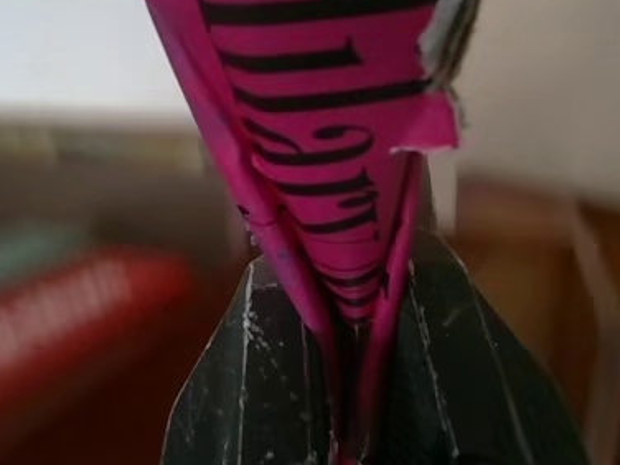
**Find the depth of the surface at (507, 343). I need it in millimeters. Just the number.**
66

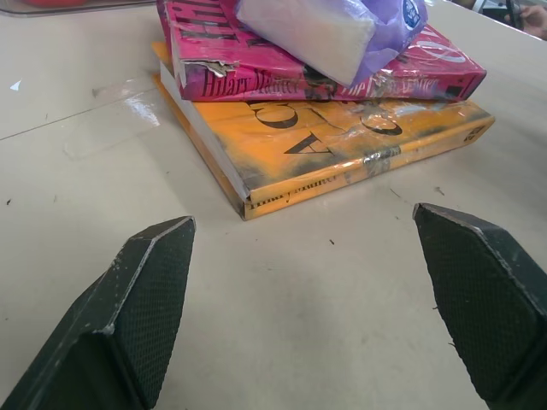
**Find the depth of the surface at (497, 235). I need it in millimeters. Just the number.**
70

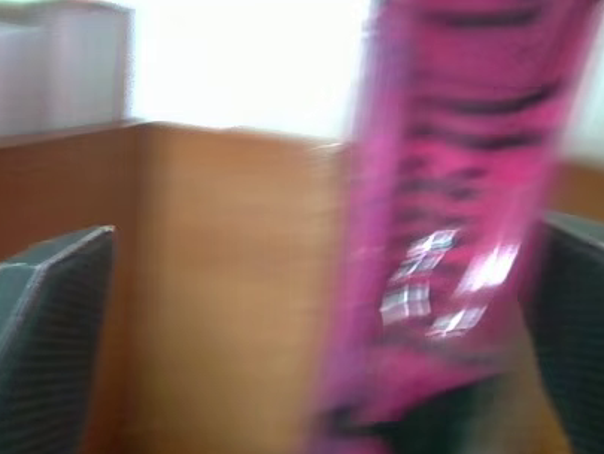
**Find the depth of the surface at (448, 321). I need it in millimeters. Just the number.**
83

